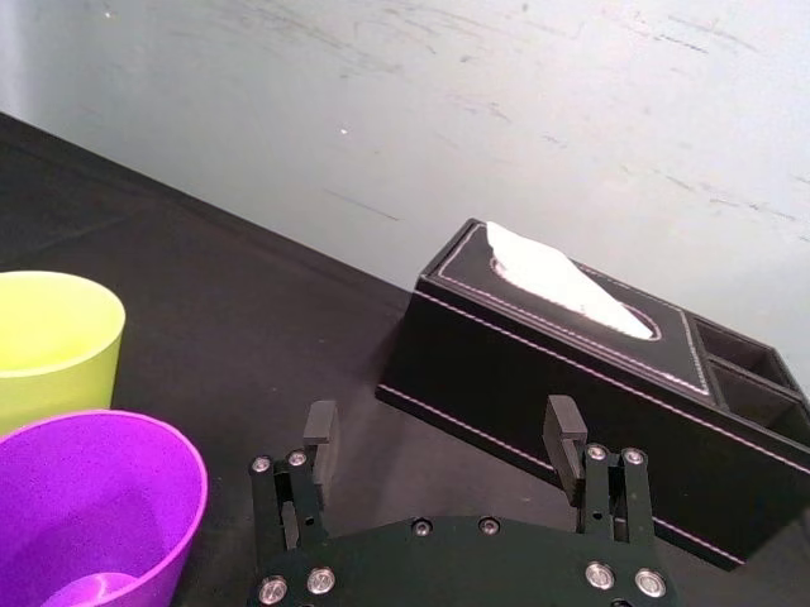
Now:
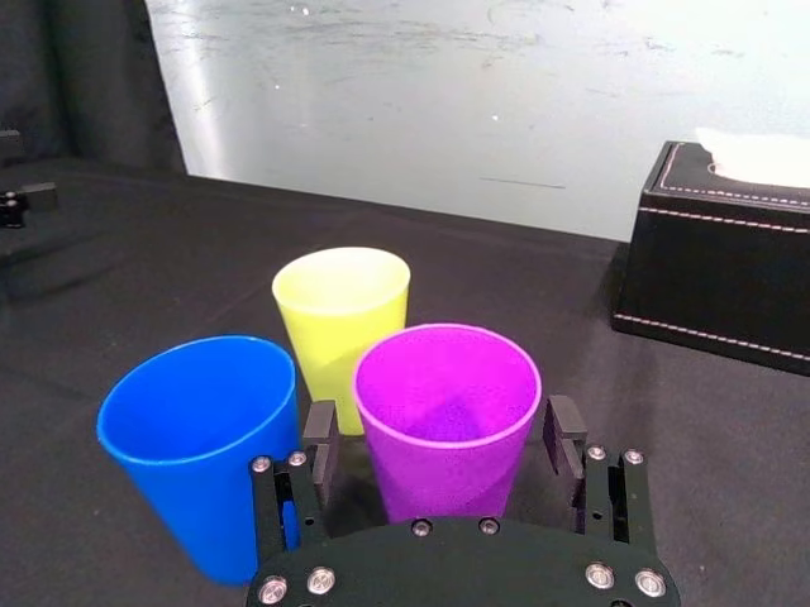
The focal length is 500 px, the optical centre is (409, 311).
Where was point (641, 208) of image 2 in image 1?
[416, 291]
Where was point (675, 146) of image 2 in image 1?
[475, 225]
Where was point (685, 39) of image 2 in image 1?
[523, 117]
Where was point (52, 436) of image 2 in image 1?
out of view
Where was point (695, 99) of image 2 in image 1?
[521, 173]
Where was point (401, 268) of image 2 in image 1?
[117, 312]
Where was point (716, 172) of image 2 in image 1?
[496, 268]
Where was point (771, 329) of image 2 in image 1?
[507, 427]
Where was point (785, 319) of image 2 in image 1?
[518, 420]
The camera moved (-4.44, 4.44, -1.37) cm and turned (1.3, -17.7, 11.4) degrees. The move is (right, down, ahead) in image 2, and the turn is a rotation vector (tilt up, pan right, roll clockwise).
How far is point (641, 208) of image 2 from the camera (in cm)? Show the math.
Same point in image 1: (416, 291)
Lens distortion: small
Without the rotation = (416, 291) rotated by (-1.3, 17.7, -11.4) degrees = (572, 285)
Shift in y = 285 - 208 = 77 px
Pixels from centre = 285 - 311 = -26 px
Depth = (focal length · move down - pixels from centre · move ahead) / shift = (500 · 4.44 - (-26) · (-1.37)) / 77 = (2220 - 35.62) / 77 = 2184.38 / 77 = 28.4 cm
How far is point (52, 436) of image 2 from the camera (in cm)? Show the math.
Same point in image 1: out of view, so can't triangulate
Depth by eye ≈ 26.3 cm
